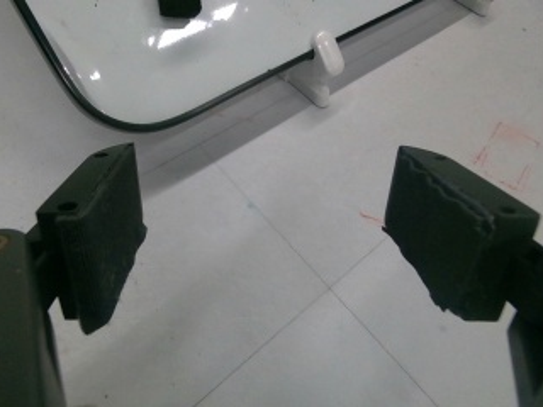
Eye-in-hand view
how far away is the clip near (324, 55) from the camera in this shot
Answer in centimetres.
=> 18.4 centimetres
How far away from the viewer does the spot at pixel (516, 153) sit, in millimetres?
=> 214 millimetres
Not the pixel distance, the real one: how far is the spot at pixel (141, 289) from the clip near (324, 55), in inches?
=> 5.4 inches
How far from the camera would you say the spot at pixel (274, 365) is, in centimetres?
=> 13.4 centimetres
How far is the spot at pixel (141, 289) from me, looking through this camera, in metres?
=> 0.141 metres
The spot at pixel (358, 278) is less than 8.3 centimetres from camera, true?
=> No
